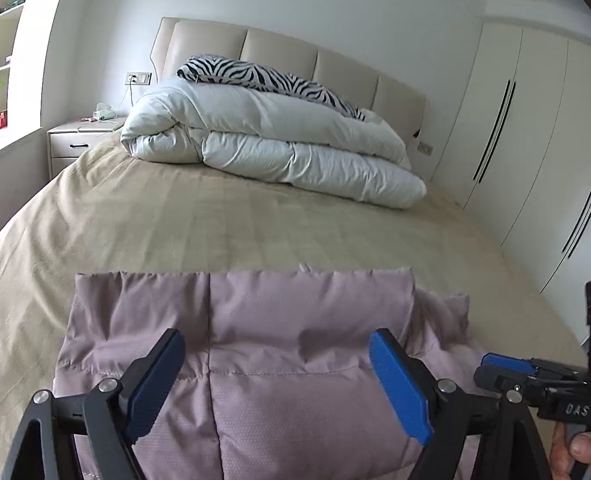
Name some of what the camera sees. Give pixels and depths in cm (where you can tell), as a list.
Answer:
- rolled duvet (275, 143): 69.2 cm
- padded jacket (275, 390)
- bed (231, 226): 47.6 cm

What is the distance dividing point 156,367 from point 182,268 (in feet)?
0.939

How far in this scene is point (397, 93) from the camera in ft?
5.101

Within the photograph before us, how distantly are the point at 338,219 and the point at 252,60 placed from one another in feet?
3.849

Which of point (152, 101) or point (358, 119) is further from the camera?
point (358, 119)

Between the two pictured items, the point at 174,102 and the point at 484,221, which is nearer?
the point at 174,102

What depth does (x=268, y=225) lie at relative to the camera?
523 mm

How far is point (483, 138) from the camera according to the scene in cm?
164.8

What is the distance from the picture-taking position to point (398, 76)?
1584mm

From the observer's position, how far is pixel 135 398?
5.8 cm

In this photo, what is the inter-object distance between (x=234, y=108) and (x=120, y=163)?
1.103 feet

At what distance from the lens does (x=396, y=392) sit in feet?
0.266

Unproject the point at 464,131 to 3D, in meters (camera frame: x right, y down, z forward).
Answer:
(1.469, -0.953, 1.815)

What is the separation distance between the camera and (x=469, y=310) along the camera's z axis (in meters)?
0.476

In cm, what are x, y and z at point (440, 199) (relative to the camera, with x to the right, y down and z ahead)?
(76.7, -22.2, 124.1)

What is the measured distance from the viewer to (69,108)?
113.5 centimetres

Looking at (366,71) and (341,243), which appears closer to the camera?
(341,243)

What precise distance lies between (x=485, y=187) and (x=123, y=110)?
2631 mm
